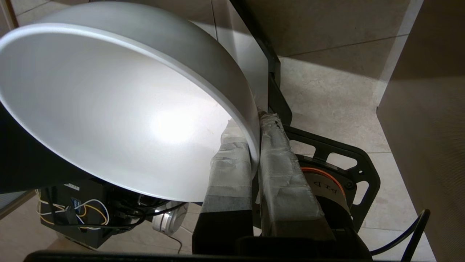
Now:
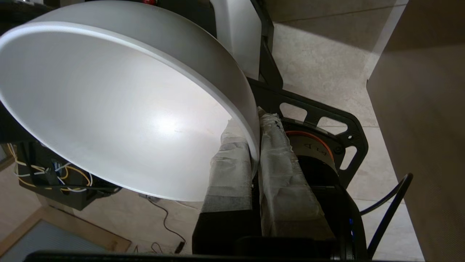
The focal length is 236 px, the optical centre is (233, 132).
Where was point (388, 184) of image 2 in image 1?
[410, 212]
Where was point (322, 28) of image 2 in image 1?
[327, 59]
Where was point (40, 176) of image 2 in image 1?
[61, 214]
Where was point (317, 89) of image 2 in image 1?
[327, 117]
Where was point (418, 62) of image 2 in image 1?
[425, 91]
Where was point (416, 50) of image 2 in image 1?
[422, 80]
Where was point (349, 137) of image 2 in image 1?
[360, 171]
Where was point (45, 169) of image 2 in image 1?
[65, 207]
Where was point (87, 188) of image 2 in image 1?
[103, 227]
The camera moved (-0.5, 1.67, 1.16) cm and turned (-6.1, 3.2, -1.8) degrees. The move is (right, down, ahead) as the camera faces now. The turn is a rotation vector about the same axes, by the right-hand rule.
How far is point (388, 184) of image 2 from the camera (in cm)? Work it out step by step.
Same point in image 1: (410, 212)
Lens distortion: small
With the camera's turn undone = (410, 212) rotated by (6.1, -3.2, 1.8) degrees = (383, 187)
Shift in x = 383 - 388 = -5 px, too small to triangulate
Depth by eye ≈ 84.0 cm
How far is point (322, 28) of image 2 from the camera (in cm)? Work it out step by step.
Same point in image 1: (327, 59)
Lens distortion: small
With the camera's turn undone = (327, 59) rotated by (6.1, -3.2, 1.8) degrees = (318, 35)
Shift in y = 35 - 28 = 7 px, too small to triangulate
Depth by eye ≈ 62.6 cm
